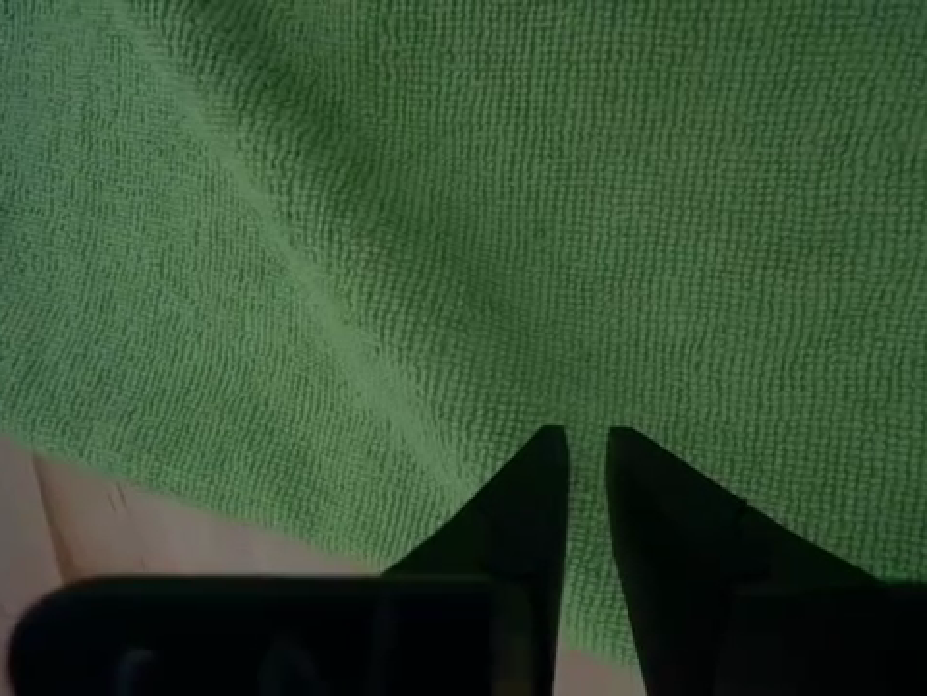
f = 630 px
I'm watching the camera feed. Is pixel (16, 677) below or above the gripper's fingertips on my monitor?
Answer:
below
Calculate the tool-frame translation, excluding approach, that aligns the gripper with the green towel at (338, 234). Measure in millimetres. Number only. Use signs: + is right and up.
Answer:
-56, 32
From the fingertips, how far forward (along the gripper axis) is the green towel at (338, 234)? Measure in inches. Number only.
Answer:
2
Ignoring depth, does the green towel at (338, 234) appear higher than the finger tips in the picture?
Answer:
yes
